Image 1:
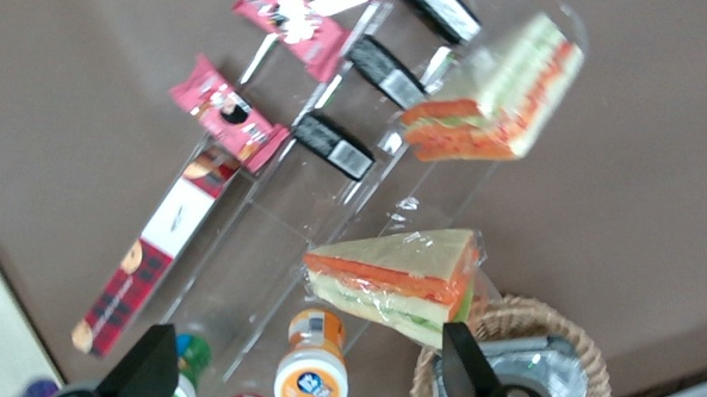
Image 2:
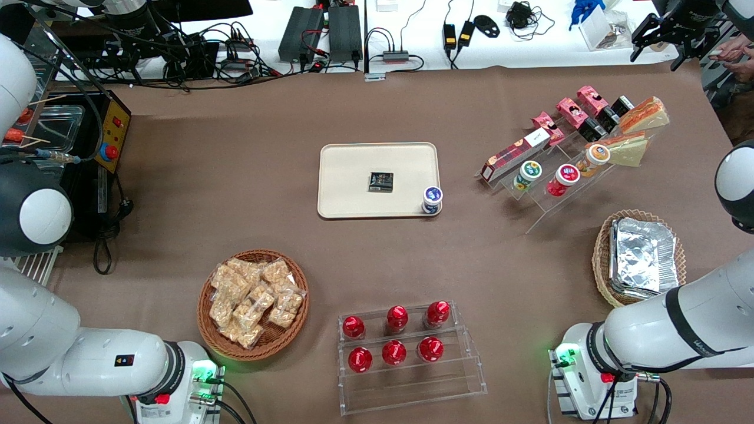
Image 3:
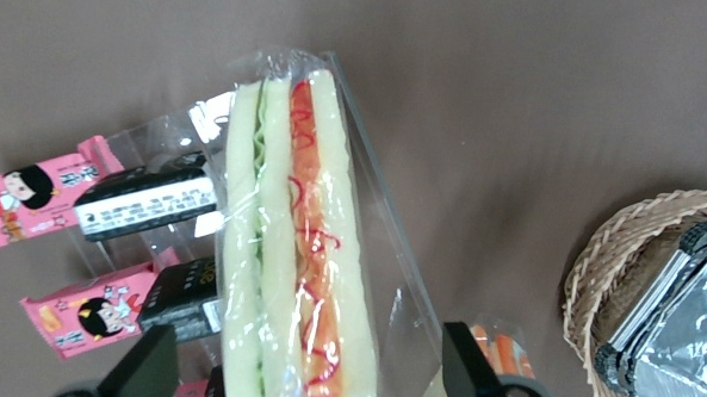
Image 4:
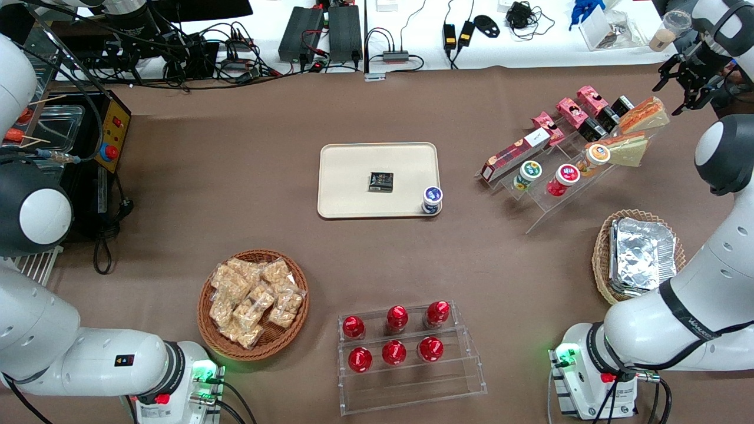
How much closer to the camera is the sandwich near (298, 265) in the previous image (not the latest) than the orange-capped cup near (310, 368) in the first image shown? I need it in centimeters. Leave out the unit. 16.9
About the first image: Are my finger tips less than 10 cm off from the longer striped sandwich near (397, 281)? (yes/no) No.
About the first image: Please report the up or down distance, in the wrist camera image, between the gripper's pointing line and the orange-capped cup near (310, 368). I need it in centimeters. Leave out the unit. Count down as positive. 11.7
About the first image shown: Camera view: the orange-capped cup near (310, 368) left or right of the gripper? left
